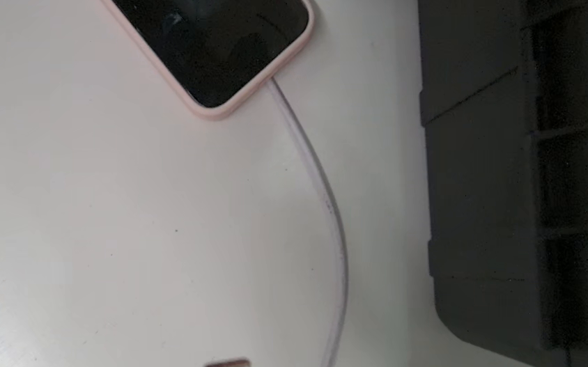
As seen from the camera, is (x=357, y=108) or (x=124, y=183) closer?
(x=124, y=183)

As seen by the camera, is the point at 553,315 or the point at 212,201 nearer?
the point at 553,315

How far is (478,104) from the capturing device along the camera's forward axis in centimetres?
19.5

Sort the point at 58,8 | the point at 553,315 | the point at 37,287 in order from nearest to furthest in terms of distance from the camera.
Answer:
1. the point at 553,315
2. the point at 37,287
3. the point at 58,8

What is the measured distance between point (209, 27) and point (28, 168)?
0.108 meters

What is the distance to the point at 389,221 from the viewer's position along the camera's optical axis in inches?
9.55

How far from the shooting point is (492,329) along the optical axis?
0.188 metres

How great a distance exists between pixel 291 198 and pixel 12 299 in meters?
0.138

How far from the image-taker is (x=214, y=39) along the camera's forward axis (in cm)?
23.3

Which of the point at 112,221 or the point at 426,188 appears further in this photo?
the point at 426,188

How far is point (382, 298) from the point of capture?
0.769ft

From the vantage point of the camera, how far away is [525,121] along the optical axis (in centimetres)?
15.0

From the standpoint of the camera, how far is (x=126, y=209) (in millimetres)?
212

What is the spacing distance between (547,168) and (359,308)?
110 millimetres

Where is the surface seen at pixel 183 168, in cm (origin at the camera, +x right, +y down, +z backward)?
(-5.4, -0.6, -22.2)

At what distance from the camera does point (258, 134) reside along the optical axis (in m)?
0.234

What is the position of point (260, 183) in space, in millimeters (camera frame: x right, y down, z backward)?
(-18, 0, -230)

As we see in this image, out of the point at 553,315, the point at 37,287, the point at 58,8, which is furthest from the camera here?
the point at 58,8

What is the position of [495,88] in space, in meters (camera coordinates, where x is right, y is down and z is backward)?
(0.069, -0.030, -0.181)

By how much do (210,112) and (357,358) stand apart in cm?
13.1

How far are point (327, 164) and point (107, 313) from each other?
0.412ft

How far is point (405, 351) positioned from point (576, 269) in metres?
0.110

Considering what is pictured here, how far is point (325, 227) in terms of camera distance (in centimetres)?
23.4
